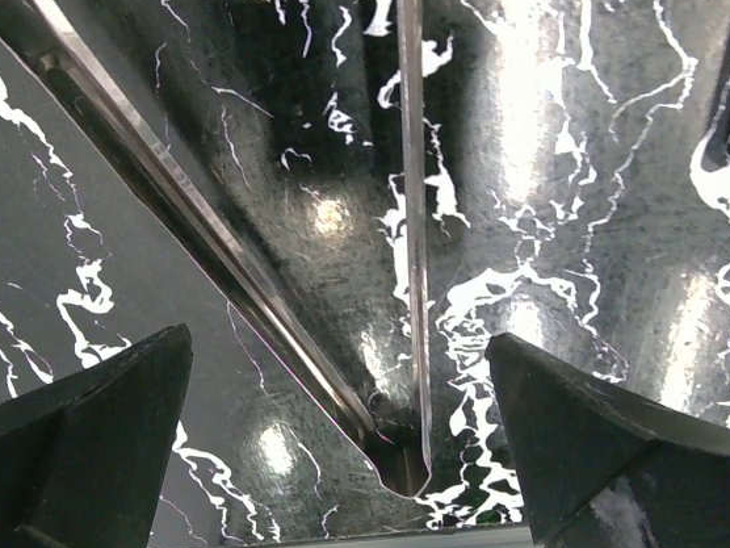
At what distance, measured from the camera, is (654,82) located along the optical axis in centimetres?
13.6

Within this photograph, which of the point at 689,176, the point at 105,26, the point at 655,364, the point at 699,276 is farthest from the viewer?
the point at 655,364

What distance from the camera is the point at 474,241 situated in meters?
0.164

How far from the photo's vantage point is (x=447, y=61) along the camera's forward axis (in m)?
0.132

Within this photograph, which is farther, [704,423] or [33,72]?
[33,72]

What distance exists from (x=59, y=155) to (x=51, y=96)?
0.057ft

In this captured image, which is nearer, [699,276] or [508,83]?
[508,83]

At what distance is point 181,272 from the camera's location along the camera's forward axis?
16.9 cm

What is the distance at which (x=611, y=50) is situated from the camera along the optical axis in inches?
5.17

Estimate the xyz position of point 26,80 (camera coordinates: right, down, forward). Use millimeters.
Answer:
(-91, -52, 133)

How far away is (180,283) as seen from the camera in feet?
0.564

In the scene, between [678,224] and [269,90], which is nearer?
[269,90]

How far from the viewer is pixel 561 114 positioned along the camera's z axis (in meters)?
0.141

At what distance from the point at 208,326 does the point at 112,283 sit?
0.036 metres

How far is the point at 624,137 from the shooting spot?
0.475ft

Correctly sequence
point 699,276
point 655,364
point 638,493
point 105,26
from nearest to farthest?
point 638,493 → point 105,26 → point 699,276 → point 655,364

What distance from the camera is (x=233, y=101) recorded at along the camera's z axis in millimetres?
137

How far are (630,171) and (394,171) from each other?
0.069m

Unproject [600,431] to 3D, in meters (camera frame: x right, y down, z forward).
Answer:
(0.040, 0.027, 0.088)

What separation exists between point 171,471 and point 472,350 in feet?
0.493

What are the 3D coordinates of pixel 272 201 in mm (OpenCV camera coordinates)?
(-28, -22, 155)

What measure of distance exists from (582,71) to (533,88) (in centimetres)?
1.3

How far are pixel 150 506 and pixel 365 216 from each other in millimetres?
97
